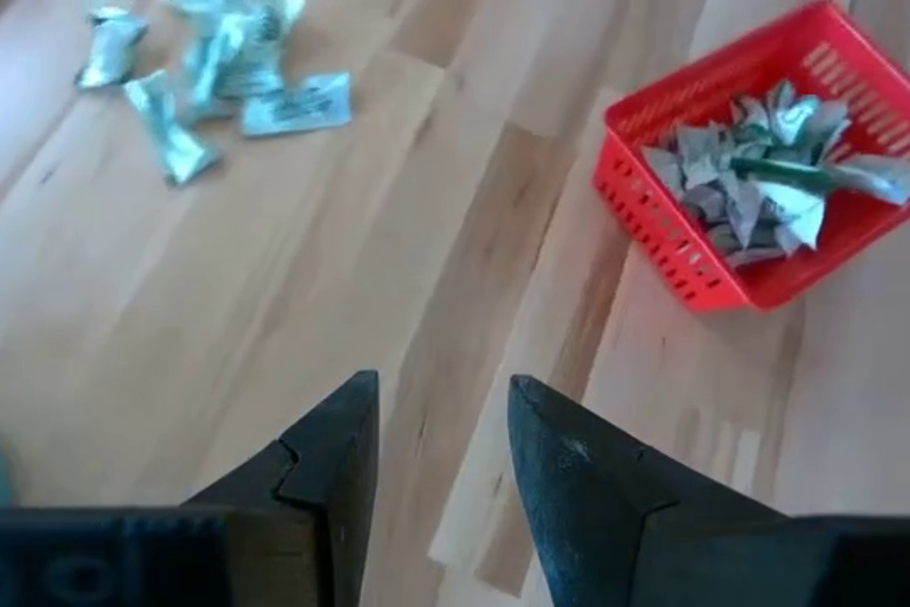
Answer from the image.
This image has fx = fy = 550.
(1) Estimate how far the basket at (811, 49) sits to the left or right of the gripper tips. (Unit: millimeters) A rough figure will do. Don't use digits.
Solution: right: two hundred twelve millimetres
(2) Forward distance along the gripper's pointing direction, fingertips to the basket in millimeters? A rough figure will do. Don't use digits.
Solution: two hundred twenty-eight millimetres
